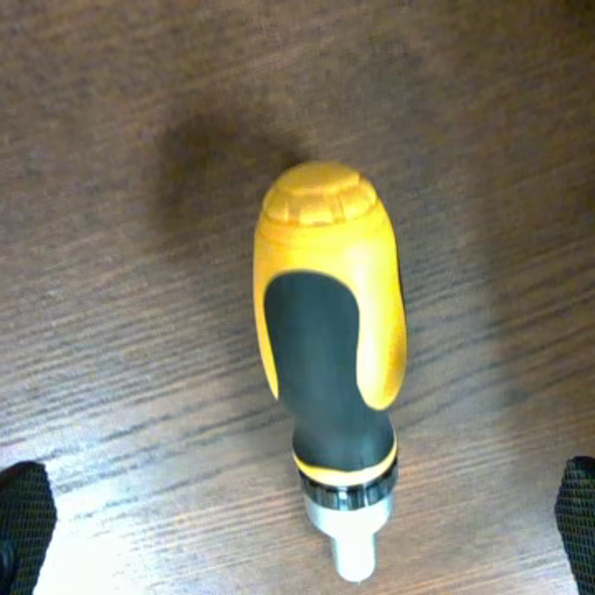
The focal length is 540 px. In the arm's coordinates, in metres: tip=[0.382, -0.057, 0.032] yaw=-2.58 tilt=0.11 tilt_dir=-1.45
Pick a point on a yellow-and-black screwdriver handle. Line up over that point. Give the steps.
Yellow-and-black screwdriver handle: pixel (328, 295)
Going straight down, the gripper lands at: (300, 433)
Offset right in the picture ≈ 0.004 m
Offset up in the picture ≈ 0.032 m
Picture right, in the arm's axes = (cos(yaw), sin(yaw)) = (cos(-2.58), sin(-2.58)) = (-0.846, -0.533)
Picture up, in the arm's axes = (-sin(yaw), cos(yaw)) = (0.533, -0.846)
Move = offset right × picture right + offset up × picture up = 0.004 × (-0.846, -0.533) + 0.032 × (0.533, -0.846) = (0.014, -0.029) m
New position = tip + move = (0.382, -0.057) + (0.014, -0.029) = (0.396, -0.086) m
Distance to move = √(0.014² + (-0.029)²) = 0.032 m
Lined up already (within 0.02 m)? 0.032 ≥ 0.02, so no
